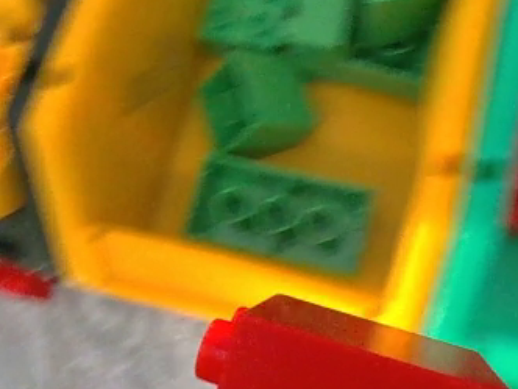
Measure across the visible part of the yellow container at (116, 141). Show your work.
True size ~ 12.4 cm
Edges: (68, 11), (480, 107)
Apparent size = sqrt((480 - 68)**2 + (107 - 11)**2) = 423 px
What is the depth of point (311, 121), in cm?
23.1
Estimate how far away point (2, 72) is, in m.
0.215
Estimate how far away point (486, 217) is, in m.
0.153
